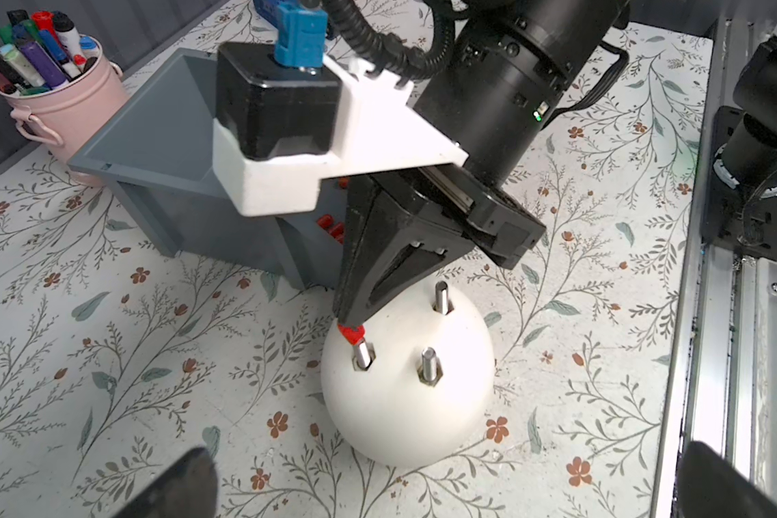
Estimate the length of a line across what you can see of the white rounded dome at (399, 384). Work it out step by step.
Real size ≈ 11.1 cm
Edge pixels: (330, 418), (492, 341)
Apparent size = √((492 - 330)² + (418 - 341)²) = 179 px
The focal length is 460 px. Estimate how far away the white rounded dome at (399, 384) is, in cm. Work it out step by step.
Depth = focal length · real size / apparent size = 460 · 11.1 / 179 = 28.5 cm
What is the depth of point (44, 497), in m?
0.329
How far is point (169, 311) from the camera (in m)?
0.415
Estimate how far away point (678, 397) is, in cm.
36.8
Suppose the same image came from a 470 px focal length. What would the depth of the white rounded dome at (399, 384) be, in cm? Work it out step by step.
Depth = focal length · real size / apparent size = 470 · 11.1 / 179 = 29.1 cm
